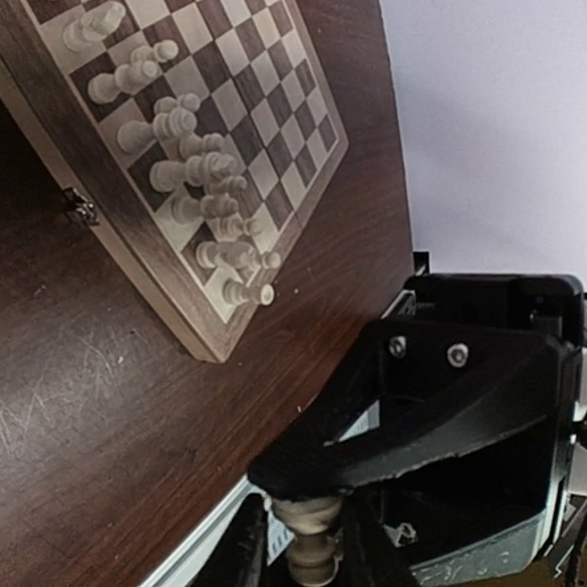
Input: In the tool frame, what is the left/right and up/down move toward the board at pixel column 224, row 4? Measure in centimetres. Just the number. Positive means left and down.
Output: [6.1, -15.6]
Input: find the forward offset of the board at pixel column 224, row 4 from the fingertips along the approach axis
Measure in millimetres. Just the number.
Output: 275
